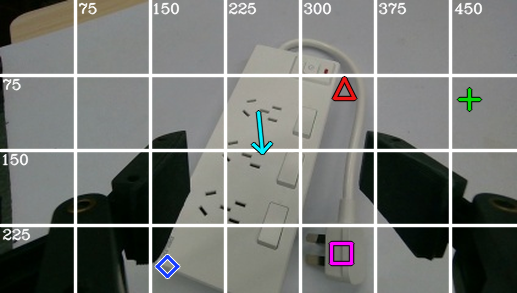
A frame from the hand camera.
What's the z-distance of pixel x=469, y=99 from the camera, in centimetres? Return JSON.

{"estimate_cm": 25.2}

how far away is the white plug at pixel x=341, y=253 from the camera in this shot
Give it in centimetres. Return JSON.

{"estimate_cm": 16.1}

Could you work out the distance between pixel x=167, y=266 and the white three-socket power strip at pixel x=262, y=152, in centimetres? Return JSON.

{"estimate_cm": 10.4}

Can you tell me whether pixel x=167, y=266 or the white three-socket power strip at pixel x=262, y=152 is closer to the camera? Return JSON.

{"estimate": "pixel x=167, y=266"}

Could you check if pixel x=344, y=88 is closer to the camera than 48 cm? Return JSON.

{"estimate": true}

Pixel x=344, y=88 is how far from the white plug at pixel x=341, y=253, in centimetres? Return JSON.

{"estimate_cm": 16.5}

